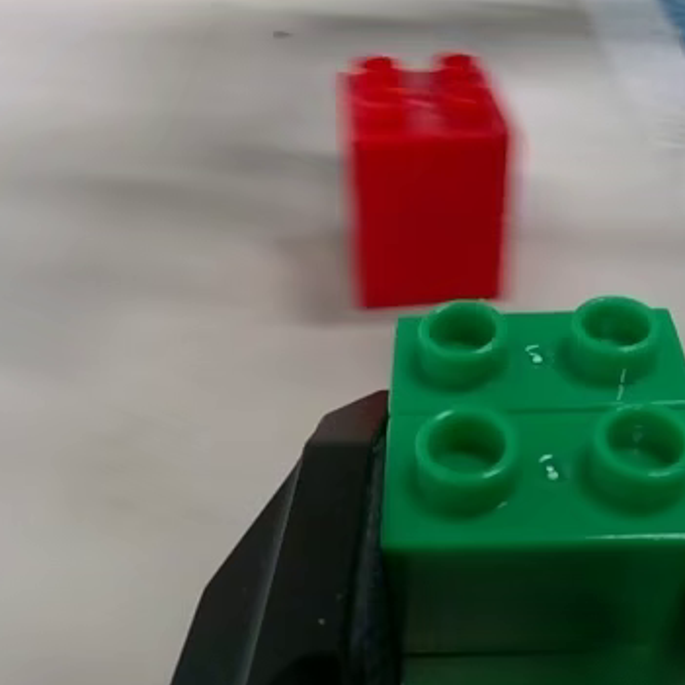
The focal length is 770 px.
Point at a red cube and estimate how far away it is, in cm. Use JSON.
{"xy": [426, 174], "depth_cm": 13.7}
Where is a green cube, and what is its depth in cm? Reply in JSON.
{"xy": [543, 496], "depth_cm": 7.0}
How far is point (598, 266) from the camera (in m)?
0.17
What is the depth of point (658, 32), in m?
0.28
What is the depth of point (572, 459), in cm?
7.3
